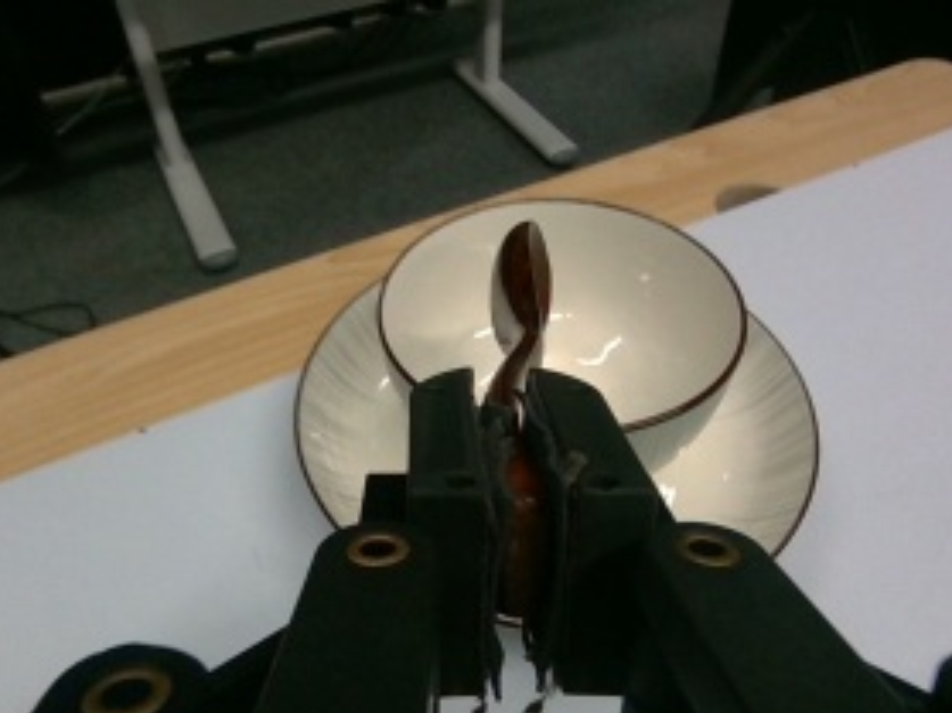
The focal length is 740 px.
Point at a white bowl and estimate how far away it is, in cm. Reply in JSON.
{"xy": [650, 312], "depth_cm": 26.2}
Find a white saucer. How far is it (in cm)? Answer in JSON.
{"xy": [738, 482], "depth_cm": 25.1}
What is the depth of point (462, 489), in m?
0.080
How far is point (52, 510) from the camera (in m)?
0.275
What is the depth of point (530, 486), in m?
0.091
